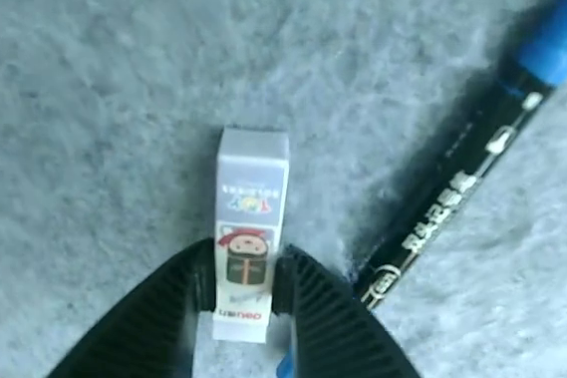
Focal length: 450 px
To approach the black-barrelled pen at (x=446, y=206) from the side away from the small white eraser at (x=252, y=187), do I come in from the left or right, in the camera view?

right

If x runs from the photo's left edge rightward, is the small white eraser at (x=252, y=187)'s x minus the black-barrelled pen at (x=446, y=206)'s x negative?

yes

